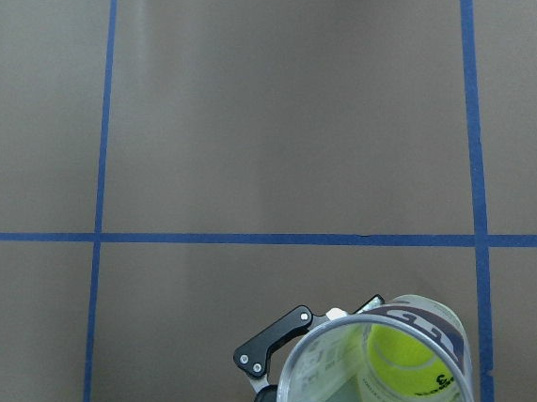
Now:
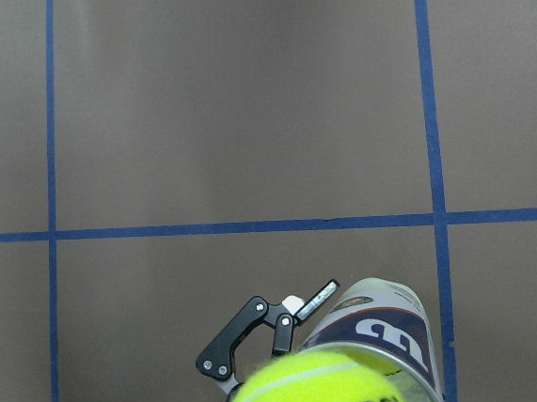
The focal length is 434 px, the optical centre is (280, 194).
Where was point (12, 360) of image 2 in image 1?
[50, 356]
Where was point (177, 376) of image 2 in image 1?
[206, 384]
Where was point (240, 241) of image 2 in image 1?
[276, 253]
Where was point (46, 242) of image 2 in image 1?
[91, 244]
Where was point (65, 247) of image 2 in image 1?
[108, 249]
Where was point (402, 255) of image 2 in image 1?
[440, 276]
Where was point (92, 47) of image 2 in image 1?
[148, 62]
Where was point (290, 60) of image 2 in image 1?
[334, 78]
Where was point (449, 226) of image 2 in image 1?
[490, 249]
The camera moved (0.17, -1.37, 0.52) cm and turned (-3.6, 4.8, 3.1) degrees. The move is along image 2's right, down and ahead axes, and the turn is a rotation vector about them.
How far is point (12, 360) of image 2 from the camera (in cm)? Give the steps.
Match in image 1: (50, 356)
Lens distortion: small
With the camera's turn undone = (50, 356) rotated by (3.6, -4.8, -3.1) degrees = (16, 346)
Parallax in y = 346 - 360 = -14 px
Pixels from centre = 346 - 194 = 152 px
Depth = (focal length × move down - pixels from centre × move ahead) / parallax = (434 × (-1.37) - 152 × 0.52) / (-14) = (-594.58 - 79.04) / (-14) = -673.62 / (-14) = 48.1 cm
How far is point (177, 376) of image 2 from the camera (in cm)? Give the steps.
Match in image 1: (206, 384)
Lens distortion: small
With the camera's turn undone = (206, 384) rotated by (3.6, -4.8, -3.1) degrees = (180, 360)
Parallax in y = 360 - 376 = -16 px
Pixels from centre = 360 - 194 = 166 px
Depth = (focal length × move down - pixels from centre × move ahead) / parallax = (434 × (-1.37) - 166 × 0.52) / (-16) = (-594.58 - 86.32) / (-16) = -680.9 / (-16) = 42.6 cm
